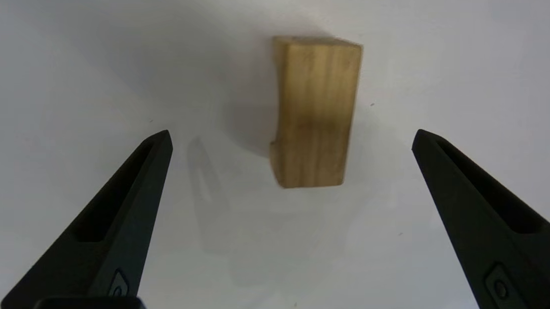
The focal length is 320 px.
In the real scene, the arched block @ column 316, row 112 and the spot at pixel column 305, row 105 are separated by 0.6 centimeters, point to point.
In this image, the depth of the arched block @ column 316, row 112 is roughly 12.7 centimeters.
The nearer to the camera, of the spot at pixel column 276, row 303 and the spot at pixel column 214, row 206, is the spot at pixel column 214, row 206.
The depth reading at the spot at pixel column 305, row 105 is 12.5 centimeters.
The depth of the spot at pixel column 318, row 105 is 12.6 centimeters.
